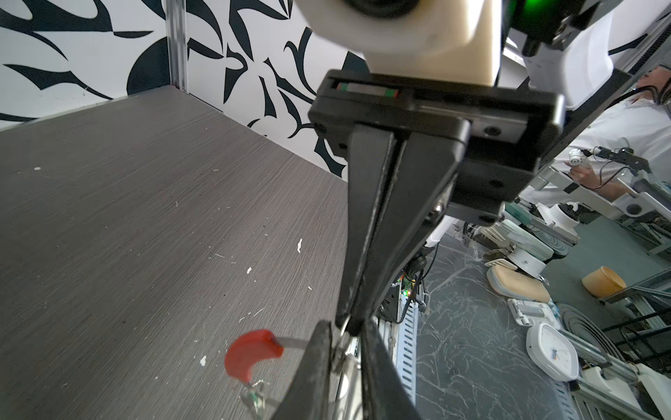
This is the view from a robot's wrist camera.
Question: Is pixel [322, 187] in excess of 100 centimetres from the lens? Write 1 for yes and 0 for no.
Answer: 0

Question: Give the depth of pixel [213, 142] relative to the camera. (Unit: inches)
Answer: roughly 23.9 inches

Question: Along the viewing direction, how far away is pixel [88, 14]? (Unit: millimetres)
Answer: roughly 488 millimetres

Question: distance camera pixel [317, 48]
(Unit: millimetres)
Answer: roughly 609 millimetres

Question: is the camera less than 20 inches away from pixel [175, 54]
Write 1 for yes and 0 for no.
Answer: 0

